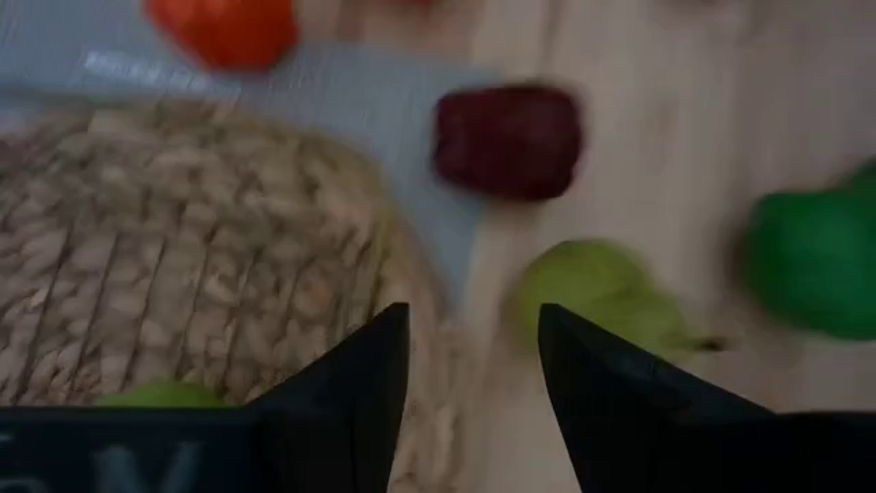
Hey, how wide's the dark plum? [cm] Return JSON. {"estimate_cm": 7.7}
How far is the green pear from where the picture was taken? [cm] Return JSON. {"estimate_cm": 19.7}
